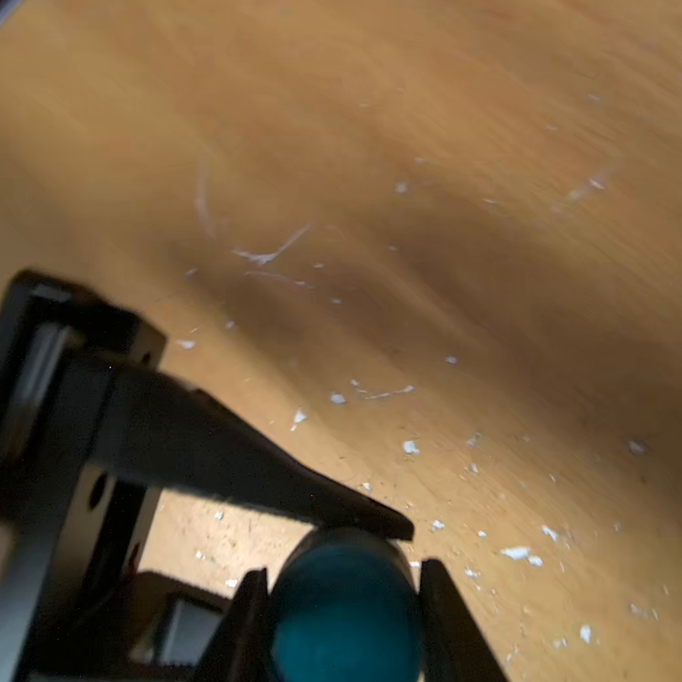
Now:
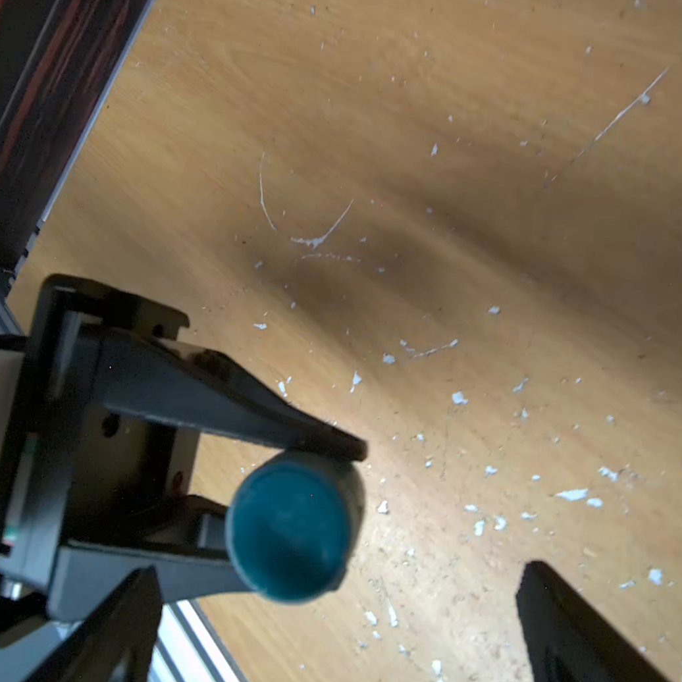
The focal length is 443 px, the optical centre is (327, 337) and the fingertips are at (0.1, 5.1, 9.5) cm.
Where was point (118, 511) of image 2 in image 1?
[73, 613]
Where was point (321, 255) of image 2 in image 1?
[268, 274]
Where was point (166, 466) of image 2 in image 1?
[129, 536]
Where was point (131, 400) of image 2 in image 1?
[142, 460]
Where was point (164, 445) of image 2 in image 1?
[130, 505]
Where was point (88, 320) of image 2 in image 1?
[74, 340]
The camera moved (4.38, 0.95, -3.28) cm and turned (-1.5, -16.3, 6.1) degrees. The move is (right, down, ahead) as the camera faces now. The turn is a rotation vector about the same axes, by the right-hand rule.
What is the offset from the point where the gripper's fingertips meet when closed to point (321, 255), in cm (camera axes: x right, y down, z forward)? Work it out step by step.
Match in image 1: (268, 274)
Lens distortion: small
Without the rotation = (268, 274) rotated by (1.5, 16.3, -6.1) degrees = (388, 262)
Disparity in x = 388 - 321 = 67 px
Pixels from centre = 388 - 327 = 61 px
Depth = (focal length * move right - pixels from centre * move ahead) / disparity = (443 * 4.38 - 61 * (-3.28)) / 67 = (1940.34 - (-200.08)) / 67 = 2140.42 / 67 = 31.9 cm
Right of the camera ≈ -0.4 cm
Down from the camera ≈ -5.5 cm
From the fingertips = (right, down, depth) - fingertips = (-0.4, -5.5, 31.9) - (0.1, 5.1, 9.5) = (-0.5, -10.6, 22.4) cm
Between the fingers? no
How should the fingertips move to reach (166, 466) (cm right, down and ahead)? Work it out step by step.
Match in image 1: (129, 536)
Lens distortion: small
Without the rotation = (129, 536) rotated by (1.5, 16.3, -6.1) degrees = (287, 520)
Disparity in x = 287 - 166 = 121 px
Pixels from centre = 287 - 327 = -40 px
Depth = (focal length * move right - pixels from centre * move ahead) / disparity = (443 * 4.38 - (-40) * (-3.28)) / 121 = (1940.34 - 131.2) / 121 = 1809.14 / 121 = 15.0 cm
Right of the camera ≈ -5.5 cm
Down from the camera ≈ 4.1 cm
From the fingertips = (right, down, depth) - fingertips = (-5.5, 4.1, 15.0) - (0.1, 5.1, 9.5) = (-5.6, -1.0, 5.5) cm
Between the fingers? no
